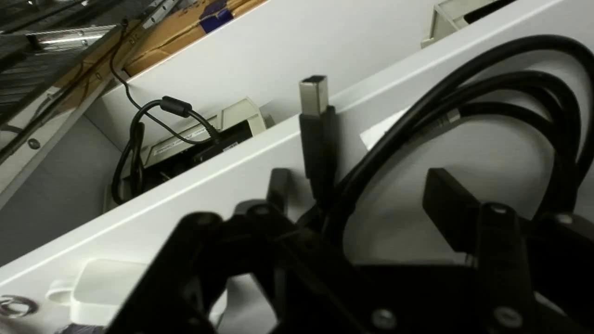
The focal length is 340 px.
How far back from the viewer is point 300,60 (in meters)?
0.445

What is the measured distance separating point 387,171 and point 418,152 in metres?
0.017

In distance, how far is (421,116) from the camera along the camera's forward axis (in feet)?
0.424

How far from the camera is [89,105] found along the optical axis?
0.402 m

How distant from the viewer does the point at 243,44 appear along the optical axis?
425 millimetres

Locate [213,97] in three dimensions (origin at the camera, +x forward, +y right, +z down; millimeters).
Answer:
(453, -113, -94)

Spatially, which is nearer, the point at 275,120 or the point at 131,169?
the point at 131,169

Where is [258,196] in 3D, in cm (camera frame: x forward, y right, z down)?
(16.3, -1.9, 1.4)

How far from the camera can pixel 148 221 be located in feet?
0.530

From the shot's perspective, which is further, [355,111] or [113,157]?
[113,157]

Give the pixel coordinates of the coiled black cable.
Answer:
(399,133)

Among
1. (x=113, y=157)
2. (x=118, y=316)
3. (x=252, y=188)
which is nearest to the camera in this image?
(x=118, y=316)

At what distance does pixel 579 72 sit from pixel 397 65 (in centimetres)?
7.8

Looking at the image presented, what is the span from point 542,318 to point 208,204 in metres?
0.131

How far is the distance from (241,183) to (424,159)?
8.8 cm

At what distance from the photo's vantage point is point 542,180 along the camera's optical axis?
0.180m

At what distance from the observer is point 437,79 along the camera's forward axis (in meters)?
0.142

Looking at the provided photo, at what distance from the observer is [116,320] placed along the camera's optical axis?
7.4 cm
